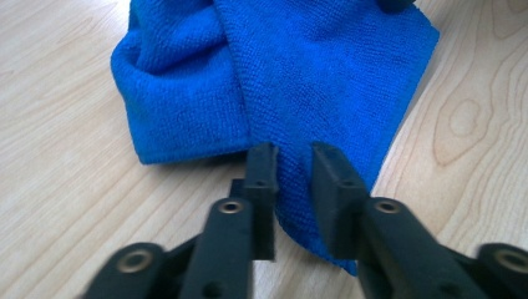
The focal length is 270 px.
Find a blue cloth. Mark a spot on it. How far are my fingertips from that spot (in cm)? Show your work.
Where the fingertips would meet: at (287, 167), depth ~ 11.4 cm
Blue cloth: at (290, 72), depth ~ 11.2 cm
Forward = object depth - fingertip depth = 11.2 - 11.4 = -0.2 cm
Right of the fingertips ~ 0.1 cm
Down from the fingertips ~ -3.9 cm
Total distance = sqrt(forward**2 + right**2 + down**2) = sqrt((-0.2)**2 + 0.1**2 + (-3.9)**2) = 3.9 cm
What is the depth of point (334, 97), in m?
0.123
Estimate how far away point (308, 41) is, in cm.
13.8
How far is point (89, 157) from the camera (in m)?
0.153
